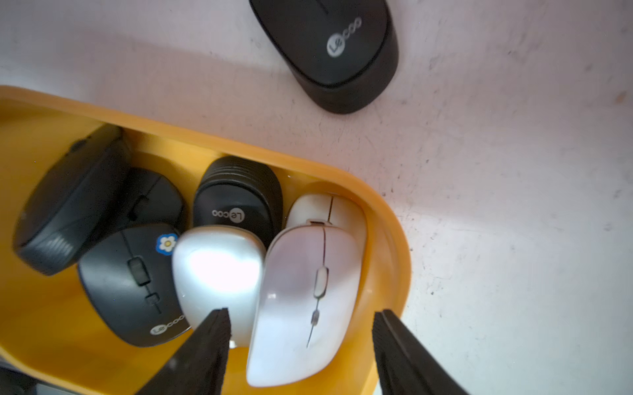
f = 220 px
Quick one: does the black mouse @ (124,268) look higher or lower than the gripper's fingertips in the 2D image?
higher
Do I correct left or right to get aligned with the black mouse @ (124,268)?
left
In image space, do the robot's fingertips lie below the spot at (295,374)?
no
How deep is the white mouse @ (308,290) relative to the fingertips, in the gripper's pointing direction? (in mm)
27
